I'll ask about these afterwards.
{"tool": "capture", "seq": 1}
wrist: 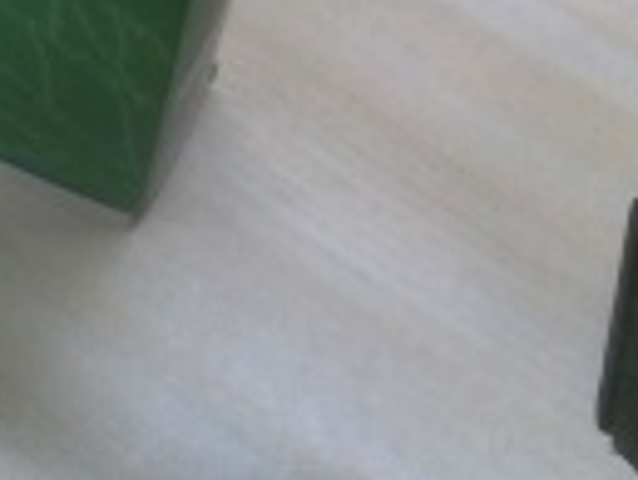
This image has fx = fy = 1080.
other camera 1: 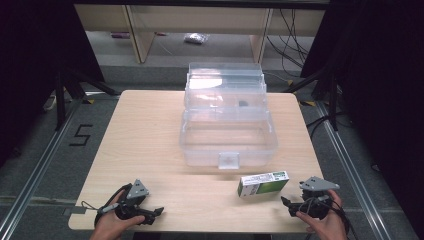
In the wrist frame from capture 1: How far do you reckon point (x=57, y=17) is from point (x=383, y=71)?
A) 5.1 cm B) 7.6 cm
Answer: B
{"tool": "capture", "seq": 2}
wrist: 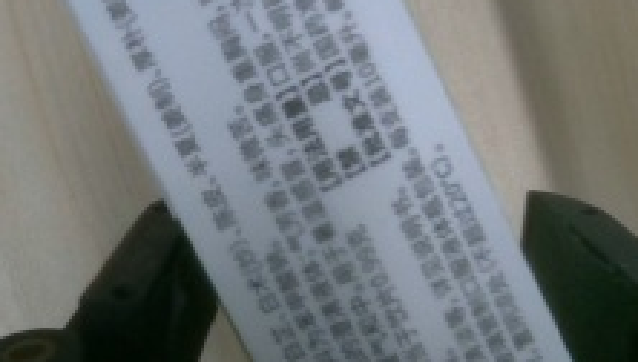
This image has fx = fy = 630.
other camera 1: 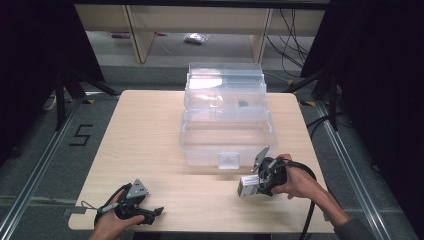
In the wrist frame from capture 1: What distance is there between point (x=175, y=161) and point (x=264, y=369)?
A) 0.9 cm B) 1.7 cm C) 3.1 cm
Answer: C
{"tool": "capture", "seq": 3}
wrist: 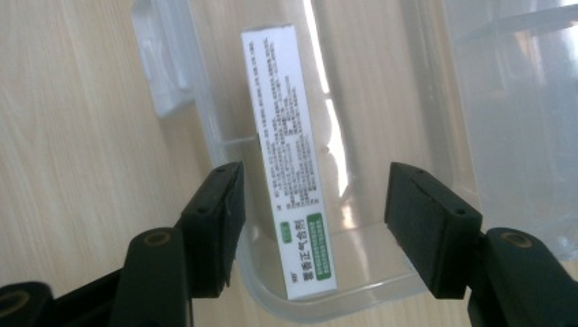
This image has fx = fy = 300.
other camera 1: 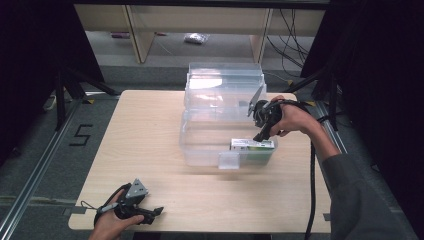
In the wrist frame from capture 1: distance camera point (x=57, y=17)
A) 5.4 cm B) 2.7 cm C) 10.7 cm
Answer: C
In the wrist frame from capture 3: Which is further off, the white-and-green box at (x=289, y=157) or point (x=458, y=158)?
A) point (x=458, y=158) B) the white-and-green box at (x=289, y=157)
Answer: A
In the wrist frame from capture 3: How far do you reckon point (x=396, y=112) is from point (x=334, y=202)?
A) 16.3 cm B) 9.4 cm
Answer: B
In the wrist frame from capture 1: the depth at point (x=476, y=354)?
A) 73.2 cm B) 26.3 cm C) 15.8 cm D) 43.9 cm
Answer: C
